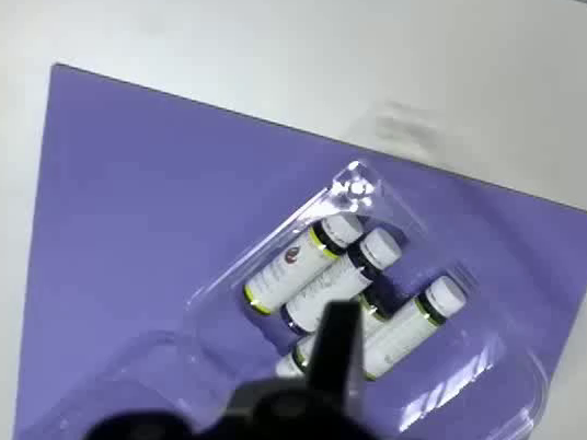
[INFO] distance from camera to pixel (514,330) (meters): 0.49
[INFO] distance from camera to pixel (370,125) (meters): 0.46
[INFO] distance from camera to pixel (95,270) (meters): 0.52
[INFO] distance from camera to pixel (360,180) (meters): 0.47
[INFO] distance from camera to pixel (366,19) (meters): 0.44
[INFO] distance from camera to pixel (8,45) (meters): 0.48
